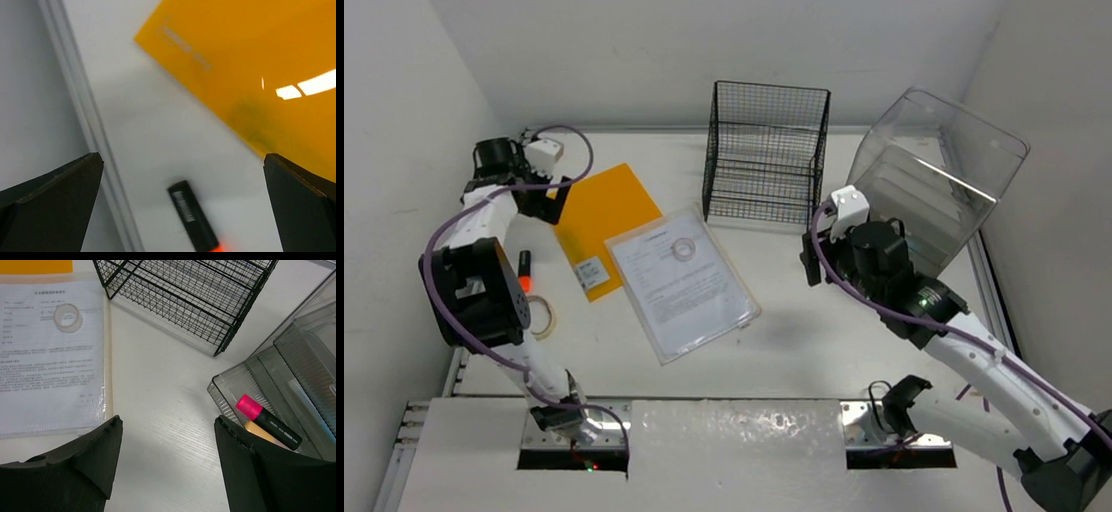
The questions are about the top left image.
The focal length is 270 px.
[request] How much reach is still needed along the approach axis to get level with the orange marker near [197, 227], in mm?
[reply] 12 millimeters
